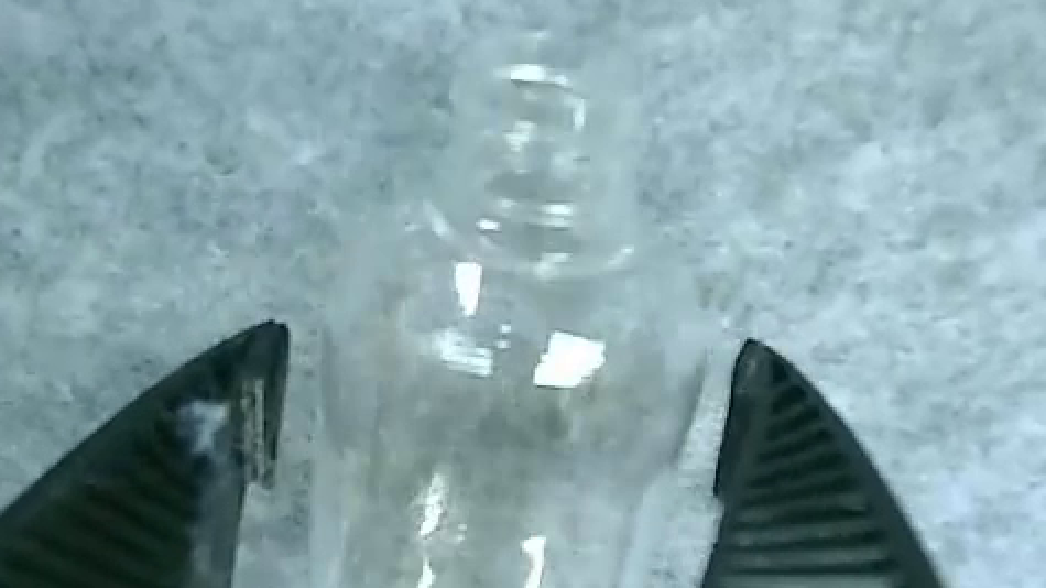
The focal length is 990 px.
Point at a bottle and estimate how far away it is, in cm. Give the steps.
Pixel: (516, 351)
Edges: (323, 359), (701, 383)
Size in pixels = sqrt((701 - 323)^2 + (383 - 359)^2) = 379 px
Physical size: about 4.9 cm
Depth = focal length * physical size / size in pixels = 990 * 4.9 / 379 = 12.8 cm
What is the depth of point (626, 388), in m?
0.13
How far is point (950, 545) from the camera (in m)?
0.15
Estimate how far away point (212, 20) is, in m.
0.12
